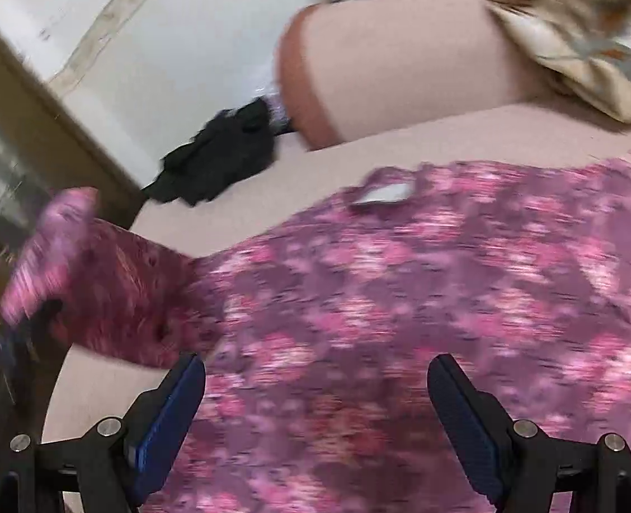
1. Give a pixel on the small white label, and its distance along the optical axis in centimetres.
(x=386, y=194), 35 cm
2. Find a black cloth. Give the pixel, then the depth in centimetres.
(x=215, y=161), 61 cm
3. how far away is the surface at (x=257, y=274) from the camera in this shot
Roughly 38 cm.
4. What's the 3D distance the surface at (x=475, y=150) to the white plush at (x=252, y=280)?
I can't find the white plush in this picture.
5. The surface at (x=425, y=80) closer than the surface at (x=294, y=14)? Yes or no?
yes
